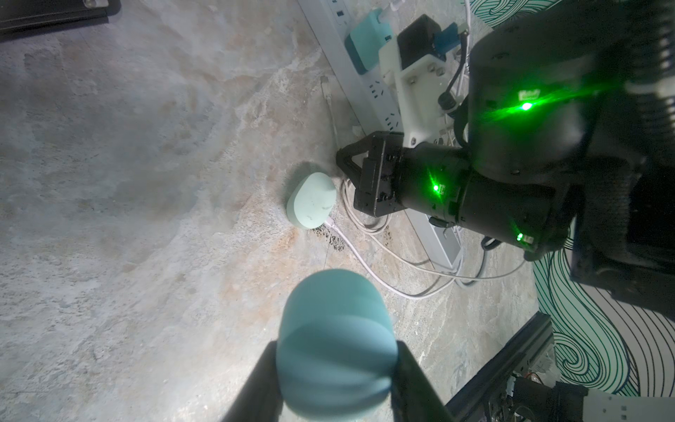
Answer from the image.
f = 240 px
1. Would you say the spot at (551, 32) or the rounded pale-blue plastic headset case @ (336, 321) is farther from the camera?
The spot at (551, 32).
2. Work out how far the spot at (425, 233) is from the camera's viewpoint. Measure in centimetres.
35.0 cm.
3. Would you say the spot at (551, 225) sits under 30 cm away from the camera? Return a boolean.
True
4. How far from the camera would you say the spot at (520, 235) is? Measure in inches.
5.8 in.
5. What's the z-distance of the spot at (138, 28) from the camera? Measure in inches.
7.6 in.
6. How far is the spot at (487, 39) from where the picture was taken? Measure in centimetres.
12.7 cm.
